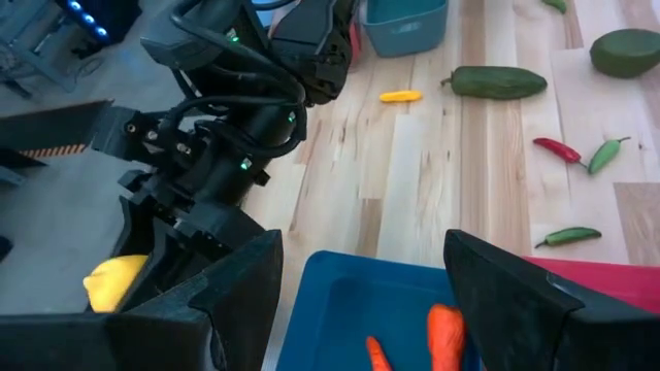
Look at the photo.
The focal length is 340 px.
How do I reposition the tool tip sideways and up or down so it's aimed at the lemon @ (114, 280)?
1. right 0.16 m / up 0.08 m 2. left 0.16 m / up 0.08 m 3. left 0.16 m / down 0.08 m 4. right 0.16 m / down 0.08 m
3
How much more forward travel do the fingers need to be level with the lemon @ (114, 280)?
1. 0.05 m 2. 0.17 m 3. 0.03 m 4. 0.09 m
4
